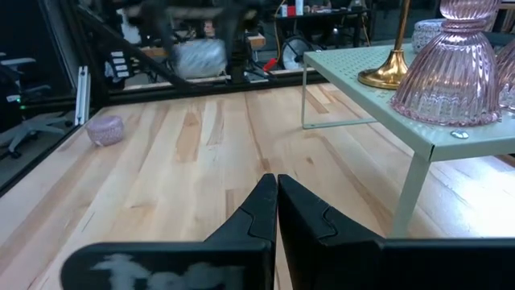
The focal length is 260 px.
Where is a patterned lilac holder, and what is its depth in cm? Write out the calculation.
Position in the image: (105, 127)
Edges: (105, 116), (105, 146)
Size in the image = 146 - 116 = 30 px
True size: about 5.8 cm
Depth = focal length * true size / size in the image = 260 * 5.8 / 30 = 50.3 cm
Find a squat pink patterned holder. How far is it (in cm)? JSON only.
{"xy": [446, 96], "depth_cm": 17.1}
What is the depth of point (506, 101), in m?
0.186
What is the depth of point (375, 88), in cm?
25.2
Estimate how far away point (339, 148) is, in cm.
42.3
